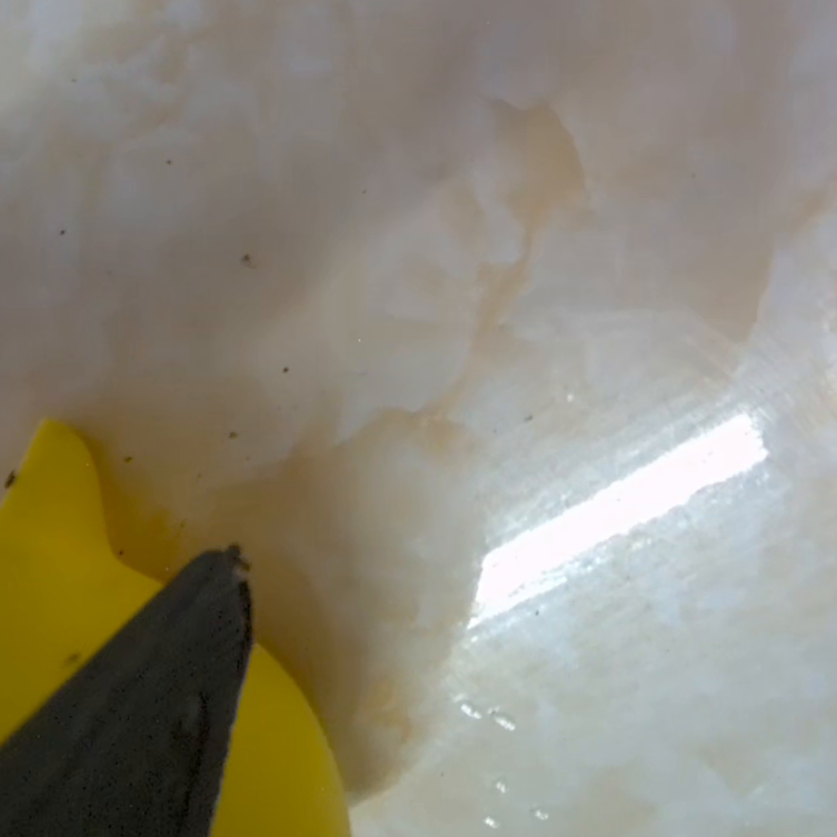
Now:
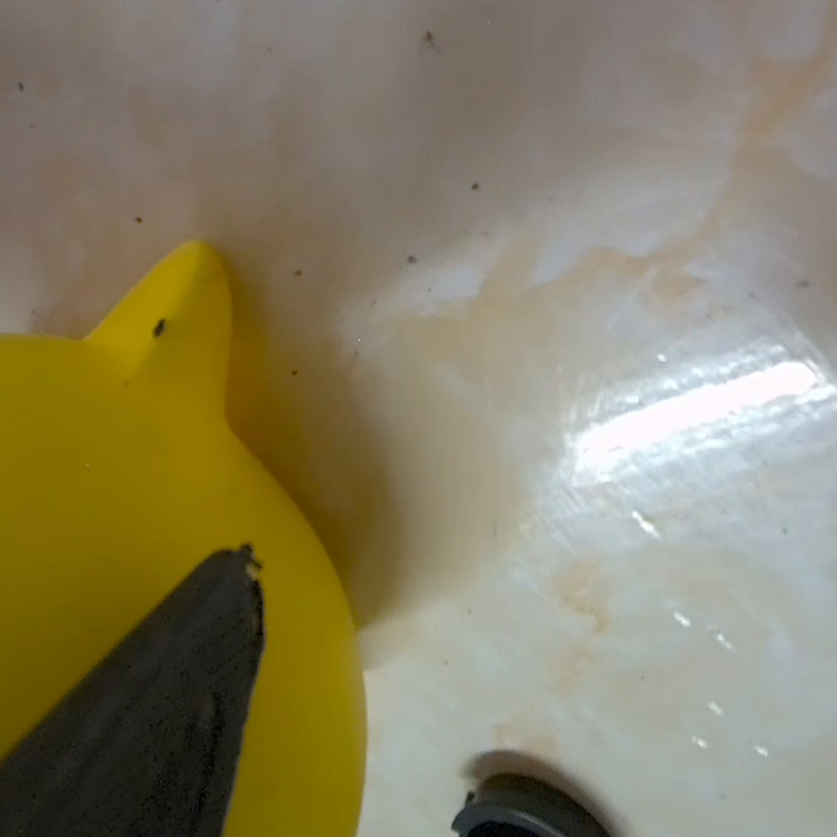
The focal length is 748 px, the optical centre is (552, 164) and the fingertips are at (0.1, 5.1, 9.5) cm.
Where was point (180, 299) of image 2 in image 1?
[33, 457]
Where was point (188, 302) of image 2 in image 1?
[39, 460]
